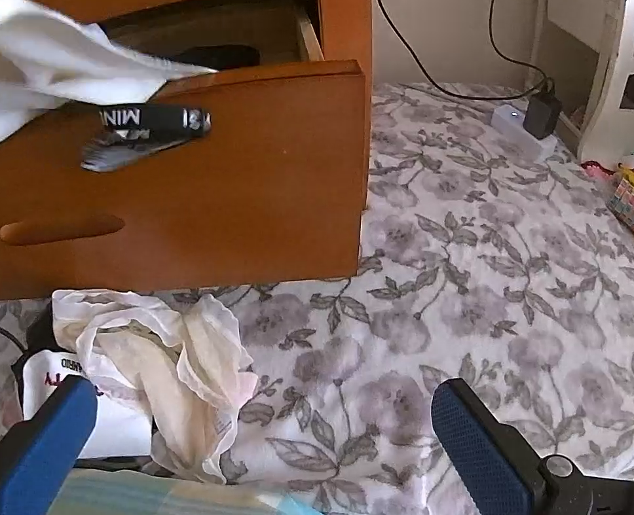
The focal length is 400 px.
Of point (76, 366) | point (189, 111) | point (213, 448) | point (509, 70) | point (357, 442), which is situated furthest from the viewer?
point (509, 70)

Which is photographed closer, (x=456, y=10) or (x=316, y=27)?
(x=316, y=27)

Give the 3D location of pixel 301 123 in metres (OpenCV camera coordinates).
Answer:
(-0.006, -0.064, 0.184)

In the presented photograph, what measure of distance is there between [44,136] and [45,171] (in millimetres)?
24

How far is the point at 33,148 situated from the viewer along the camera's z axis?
171 mm

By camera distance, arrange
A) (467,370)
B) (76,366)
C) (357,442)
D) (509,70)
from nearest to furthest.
(76,366) < (357,442) < (467,370) < (509,70)

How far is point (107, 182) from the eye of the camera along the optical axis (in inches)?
7.74

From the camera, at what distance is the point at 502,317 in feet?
1.271

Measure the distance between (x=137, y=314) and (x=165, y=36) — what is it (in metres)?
0.333

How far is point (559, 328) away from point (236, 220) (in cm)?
35.6

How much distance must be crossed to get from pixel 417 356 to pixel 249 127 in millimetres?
270

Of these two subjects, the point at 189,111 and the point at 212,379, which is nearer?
the point at 189,111

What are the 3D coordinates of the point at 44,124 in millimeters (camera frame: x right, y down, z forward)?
(-136, -70, 162)

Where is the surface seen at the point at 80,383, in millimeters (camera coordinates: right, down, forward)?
(-64, 35, 92)

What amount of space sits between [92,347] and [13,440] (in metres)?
0.210

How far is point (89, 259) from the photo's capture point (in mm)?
240

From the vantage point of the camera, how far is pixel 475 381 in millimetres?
344

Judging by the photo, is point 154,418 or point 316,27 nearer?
point 154,418

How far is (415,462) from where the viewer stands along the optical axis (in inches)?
11.61

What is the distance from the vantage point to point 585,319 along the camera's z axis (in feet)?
1.239

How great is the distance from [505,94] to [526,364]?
57.8cm

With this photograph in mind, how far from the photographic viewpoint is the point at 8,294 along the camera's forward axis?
0.261 metres

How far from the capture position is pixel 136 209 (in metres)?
0.213
